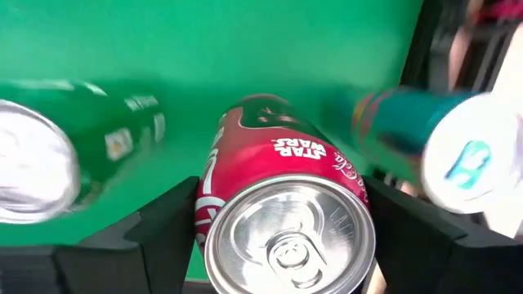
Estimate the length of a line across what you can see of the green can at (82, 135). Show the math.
True span: about 6.4 cm
Endpoints: (82, 82), (82, 208)
Span in the image = 208 - 82 = 126 px
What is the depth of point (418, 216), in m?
0.071
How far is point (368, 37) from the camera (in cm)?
22.4
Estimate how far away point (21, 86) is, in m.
0.115
